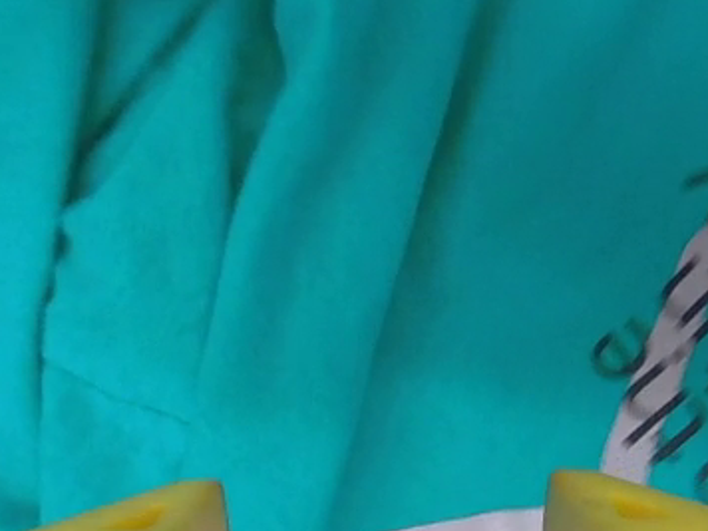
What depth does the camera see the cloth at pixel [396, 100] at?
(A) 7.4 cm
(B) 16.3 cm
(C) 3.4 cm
B
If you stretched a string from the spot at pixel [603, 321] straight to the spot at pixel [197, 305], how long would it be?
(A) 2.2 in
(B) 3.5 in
B
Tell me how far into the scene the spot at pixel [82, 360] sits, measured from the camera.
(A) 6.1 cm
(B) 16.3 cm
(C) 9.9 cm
B
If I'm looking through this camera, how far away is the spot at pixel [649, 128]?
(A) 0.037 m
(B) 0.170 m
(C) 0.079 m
B
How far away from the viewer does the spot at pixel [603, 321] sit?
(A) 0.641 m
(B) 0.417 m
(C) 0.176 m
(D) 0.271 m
C
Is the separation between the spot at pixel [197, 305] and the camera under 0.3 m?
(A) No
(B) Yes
B
